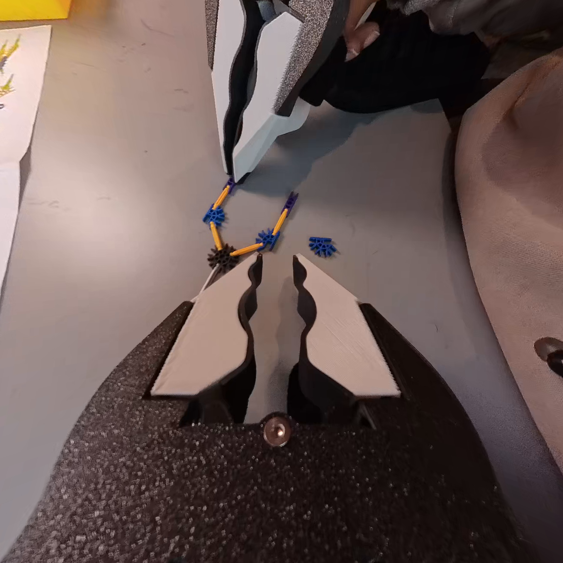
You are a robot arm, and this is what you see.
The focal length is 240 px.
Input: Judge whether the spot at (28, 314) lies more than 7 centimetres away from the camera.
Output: yes
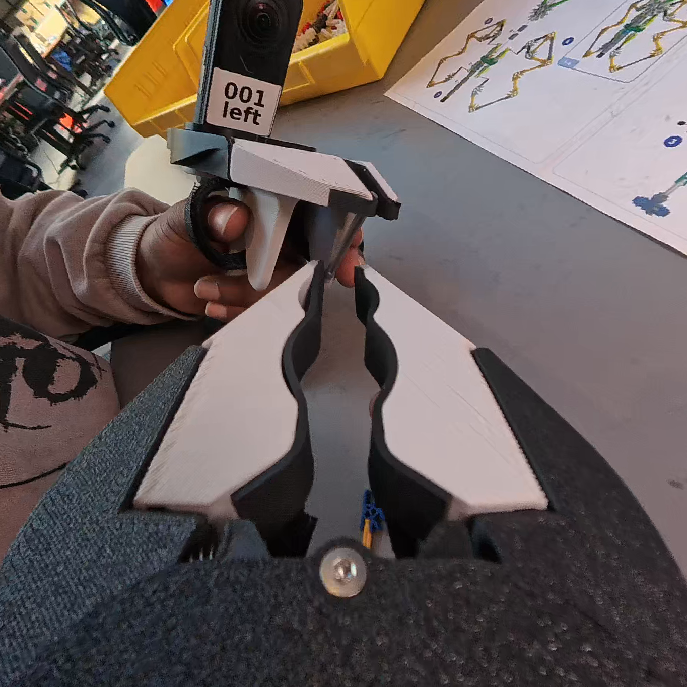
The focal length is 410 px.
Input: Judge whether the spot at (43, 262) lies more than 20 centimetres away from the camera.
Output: yes
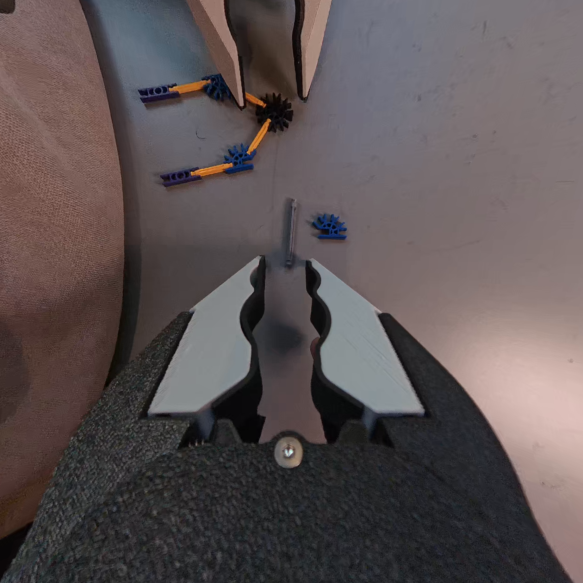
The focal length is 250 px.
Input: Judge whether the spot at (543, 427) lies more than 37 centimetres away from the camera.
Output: no
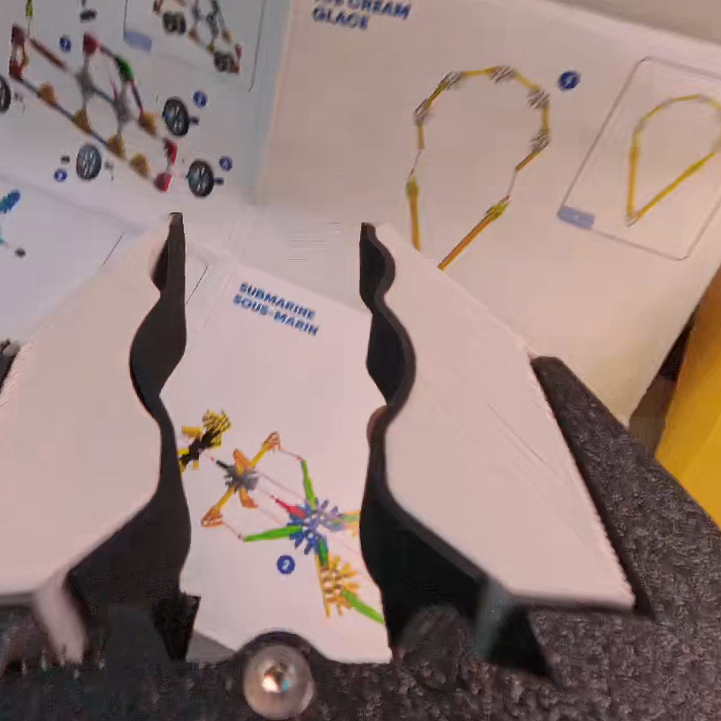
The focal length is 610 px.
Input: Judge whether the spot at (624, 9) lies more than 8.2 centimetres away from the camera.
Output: yes
